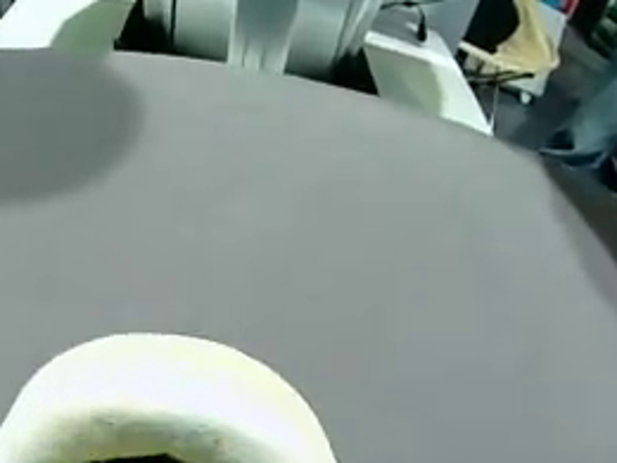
| measured depth of the shoe seen at (148,385) | 0.061 m |
| deeper object, pixel (41,307) vs pixel (13,51) | pixel (13,51) |
| nearer of pixel (549,331) and pixel (404,392) | pixel (404,392) |
| farther target (pixel (65,288), pixel (513,333)) | pixel (513,333) |
| pixel (221,257) range from camera | 0.221 m |
